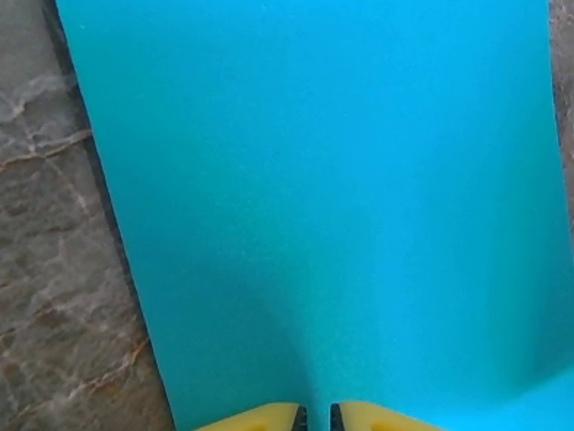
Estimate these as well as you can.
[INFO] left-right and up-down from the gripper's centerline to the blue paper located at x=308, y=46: 0.2cm to the left, then 5.7cm up
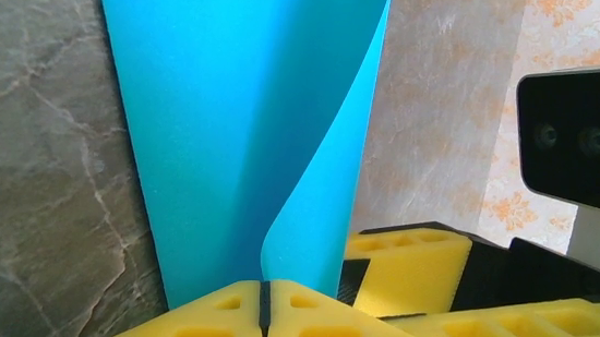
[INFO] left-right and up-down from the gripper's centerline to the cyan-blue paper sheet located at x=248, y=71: 0.4cm to the left, then 4.7cm up
